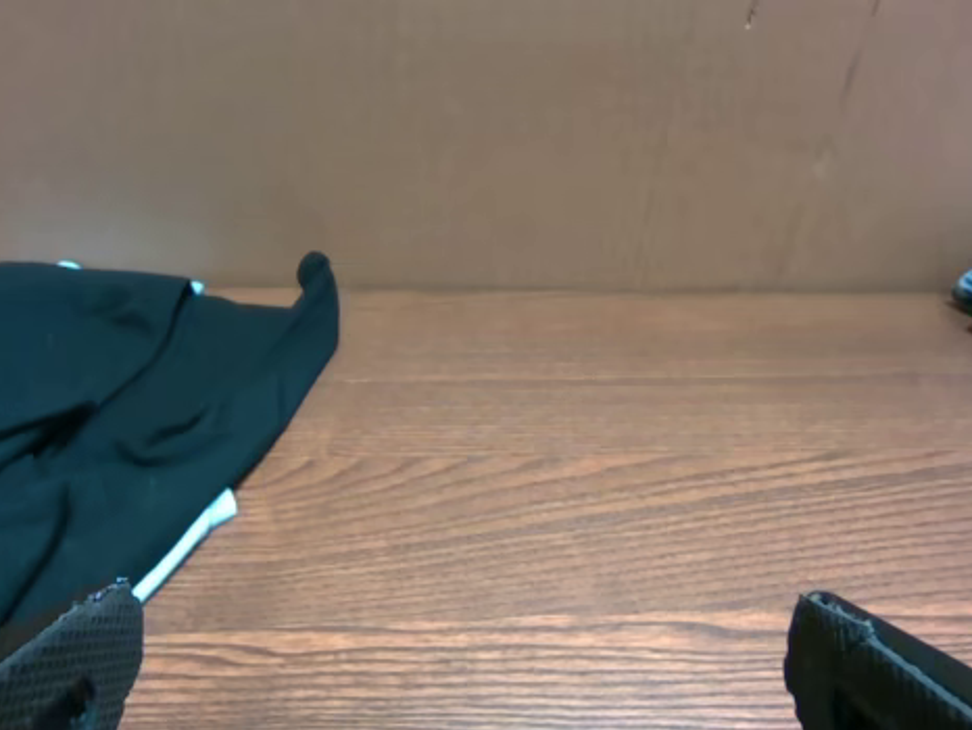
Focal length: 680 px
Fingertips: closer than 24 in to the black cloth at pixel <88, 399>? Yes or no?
yes
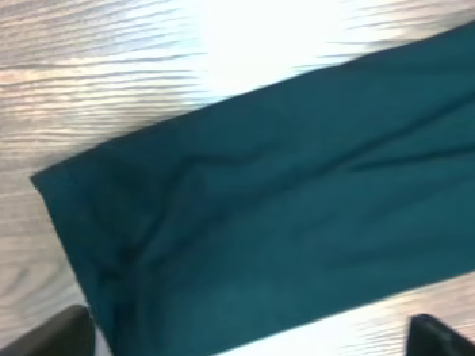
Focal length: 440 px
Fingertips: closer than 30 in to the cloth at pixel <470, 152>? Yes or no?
yes
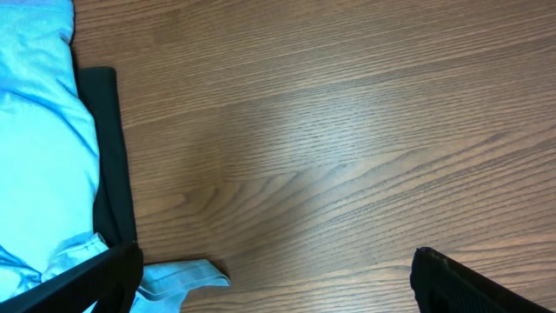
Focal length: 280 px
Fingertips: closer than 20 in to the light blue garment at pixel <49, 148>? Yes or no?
yes
